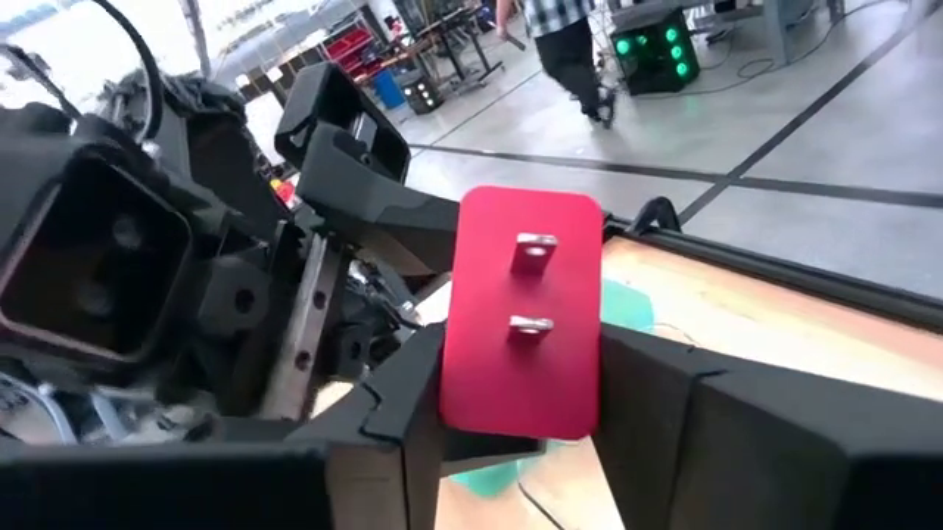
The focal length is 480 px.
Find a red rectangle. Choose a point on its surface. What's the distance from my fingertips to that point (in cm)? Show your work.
Where the fingertips would meet: pixel (516, 343), depth ≈ 10.9 cm
Red rectangle: pixel (519, 390), depth ≈ 8.5 cm
Ahead = object depth − fingertip depth = 8.5 − 10.9 = -2.4 cm
Right of the fingertips ≈ -0.2 cm
Down from the fingertips ≈ 0.4 cm
Total distance = √(ahead² + right² + down²) = √((-2.4)² + (-0.2)² + 0.4²) = 2.4 cm
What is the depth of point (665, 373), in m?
0.070
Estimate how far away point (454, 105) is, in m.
5.732
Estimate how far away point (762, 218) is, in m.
1.852
